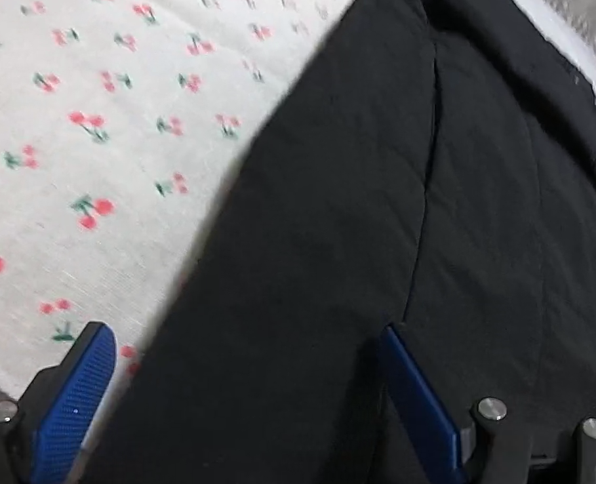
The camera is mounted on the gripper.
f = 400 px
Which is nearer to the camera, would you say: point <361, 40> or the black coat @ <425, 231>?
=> The black coat @ <425, 231>.
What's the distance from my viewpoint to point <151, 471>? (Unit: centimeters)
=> Roughly 9.6 centimeters.
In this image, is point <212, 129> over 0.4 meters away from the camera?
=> No.
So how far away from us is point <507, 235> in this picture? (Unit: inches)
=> Roughly 7.8 inches.
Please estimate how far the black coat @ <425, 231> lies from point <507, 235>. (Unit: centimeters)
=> Roughly 6.5 centimeters.
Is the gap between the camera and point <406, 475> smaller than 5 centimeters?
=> No.
